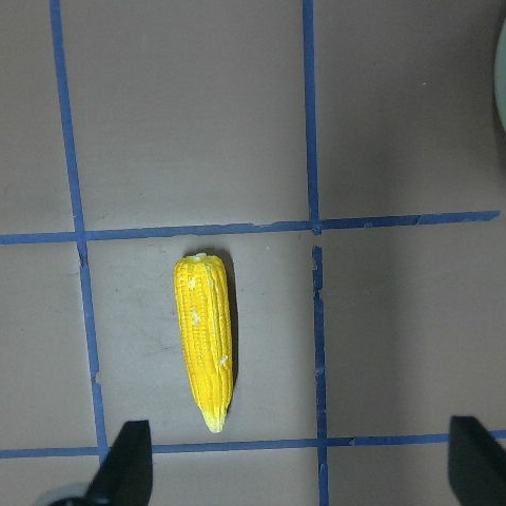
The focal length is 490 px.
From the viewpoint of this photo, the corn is 45.5 cm away.
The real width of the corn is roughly 4.7 cm.
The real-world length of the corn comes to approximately 18.7 cm.
